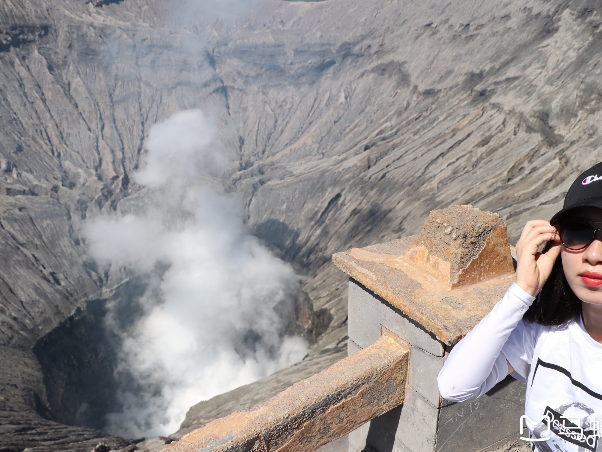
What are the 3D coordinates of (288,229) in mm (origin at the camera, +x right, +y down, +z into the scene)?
(-1119, 324, 38219)

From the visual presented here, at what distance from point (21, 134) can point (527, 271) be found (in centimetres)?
5291

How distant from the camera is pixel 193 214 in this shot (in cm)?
4870

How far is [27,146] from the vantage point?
43.5 m

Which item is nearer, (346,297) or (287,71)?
(346,297)

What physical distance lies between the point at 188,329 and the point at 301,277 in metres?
14.6

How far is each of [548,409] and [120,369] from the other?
36413 mm

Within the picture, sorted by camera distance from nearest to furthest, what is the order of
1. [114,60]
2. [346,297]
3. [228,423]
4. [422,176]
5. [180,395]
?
[228,423], [346,297], [422,176], [180,395], [114,60]

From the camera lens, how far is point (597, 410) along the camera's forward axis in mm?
1576

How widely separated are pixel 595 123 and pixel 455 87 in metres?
15.6

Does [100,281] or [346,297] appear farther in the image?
[100,281]

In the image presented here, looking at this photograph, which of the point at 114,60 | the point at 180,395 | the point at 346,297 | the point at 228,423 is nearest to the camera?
the point at 228,423

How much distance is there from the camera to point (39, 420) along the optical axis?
17.5 m

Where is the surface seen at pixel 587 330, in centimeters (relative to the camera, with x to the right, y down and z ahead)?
(116, 42, 170)

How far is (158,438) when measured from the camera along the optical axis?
603 inches

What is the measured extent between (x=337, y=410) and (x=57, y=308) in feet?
109

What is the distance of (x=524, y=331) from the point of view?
1.84 metres

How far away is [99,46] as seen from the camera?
56586 millimetres

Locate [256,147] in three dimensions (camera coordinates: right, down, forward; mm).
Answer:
(-6271, -11157, 60673)

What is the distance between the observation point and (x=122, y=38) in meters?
58.3

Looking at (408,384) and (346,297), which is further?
(346,297)

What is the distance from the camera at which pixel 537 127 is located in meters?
24.1

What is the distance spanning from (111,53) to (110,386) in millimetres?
45200
